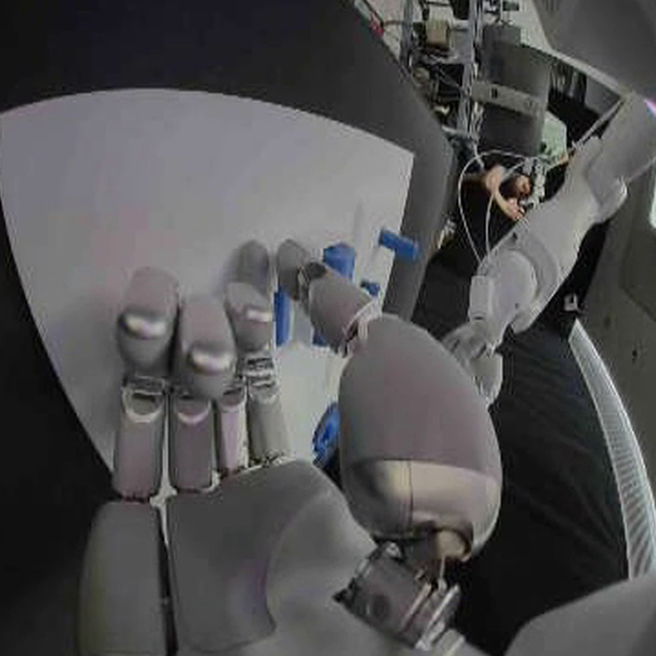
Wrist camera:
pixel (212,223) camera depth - 4.0 in
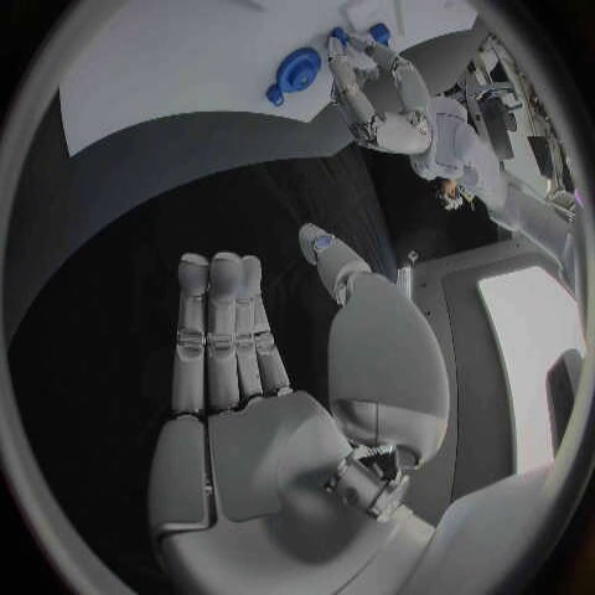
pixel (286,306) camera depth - 30.0 in
